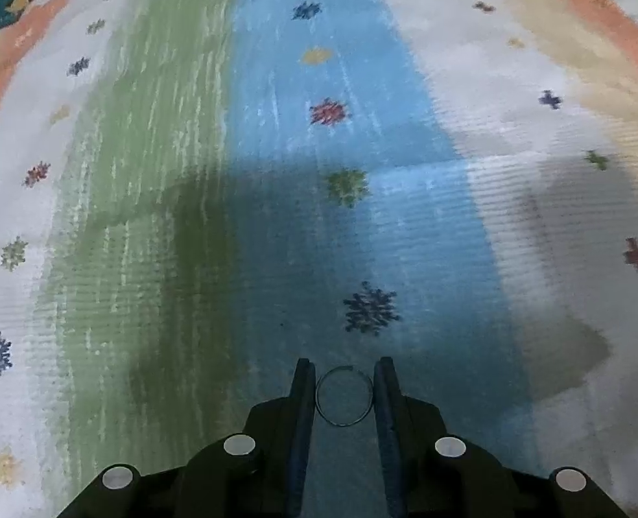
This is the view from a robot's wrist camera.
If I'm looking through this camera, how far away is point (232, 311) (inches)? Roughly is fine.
The camera is 6 in from point (232, 311).
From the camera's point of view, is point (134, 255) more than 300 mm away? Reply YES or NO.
NO.
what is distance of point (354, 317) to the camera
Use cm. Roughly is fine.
Approximately 16 cm.
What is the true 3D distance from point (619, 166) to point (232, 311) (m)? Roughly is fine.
They're about 0.22 m apart.
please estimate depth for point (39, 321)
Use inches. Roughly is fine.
It's about 6 in away.
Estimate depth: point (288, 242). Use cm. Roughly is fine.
About 17 cm from the camera.
